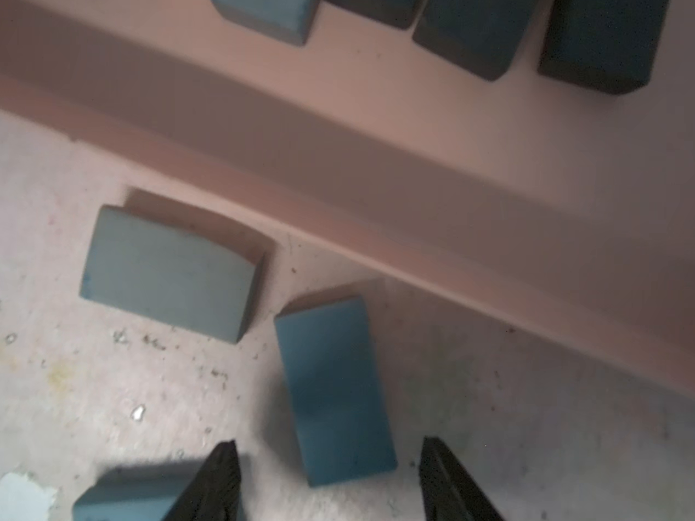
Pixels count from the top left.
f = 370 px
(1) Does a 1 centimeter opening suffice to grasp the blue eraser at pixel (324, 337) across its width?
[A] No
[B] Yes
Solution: [A] No
